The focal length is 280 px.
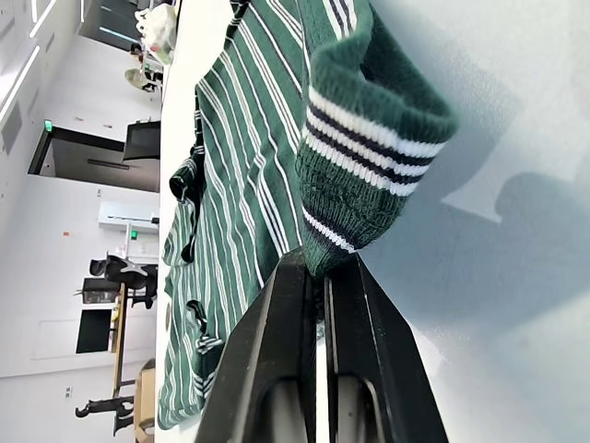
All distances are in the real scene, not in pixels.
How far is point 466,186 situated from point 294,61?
143 mm

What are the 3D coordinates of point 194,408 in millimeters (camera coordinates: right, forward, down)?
(-106, 269, 165)

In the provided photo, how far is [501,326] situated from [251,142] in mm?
201

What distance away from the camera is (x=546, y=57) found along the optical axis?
3.09 inches

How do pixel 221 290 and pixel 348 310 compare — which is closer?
pixel 348 310

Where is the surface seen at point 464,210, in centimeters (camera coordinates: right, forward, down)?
(5.1, 8.9, -0.8)

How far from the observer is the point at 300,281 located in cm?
6.7

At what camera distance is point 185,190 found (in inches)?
13.95

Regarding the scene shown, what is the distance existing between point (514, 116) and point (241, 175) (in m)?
0.192

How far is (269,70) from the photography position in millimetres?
207

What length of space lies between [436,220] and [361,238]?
4.0 cm

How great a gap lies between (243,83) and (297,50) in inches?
3.53

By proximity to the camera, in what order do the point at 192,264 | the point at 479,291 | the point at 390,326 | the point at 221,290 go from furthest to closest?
the point at 192,264, the point at 221,290, the point at 479,291, the point at 390,326

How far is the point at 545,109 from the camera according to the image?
0.077m

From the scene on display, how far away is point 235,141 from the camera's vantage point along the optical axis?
254 mm

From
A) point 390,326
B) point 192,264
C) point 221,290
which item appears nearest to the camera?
point 390,326

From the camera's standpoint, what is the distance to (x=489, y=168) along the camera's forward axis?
85mm

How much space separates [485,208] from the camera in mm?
85

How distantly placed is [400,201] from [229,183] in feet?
0.731

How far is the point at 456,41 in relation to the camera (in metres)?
0.096

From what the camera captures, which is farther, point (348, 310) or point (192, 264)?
point (192, 264)

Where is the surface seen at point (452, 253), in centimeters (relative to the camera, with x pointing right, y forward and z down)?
(4.8, 9.1, 0.5)

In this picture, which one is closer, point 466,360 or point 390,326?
point 390,326
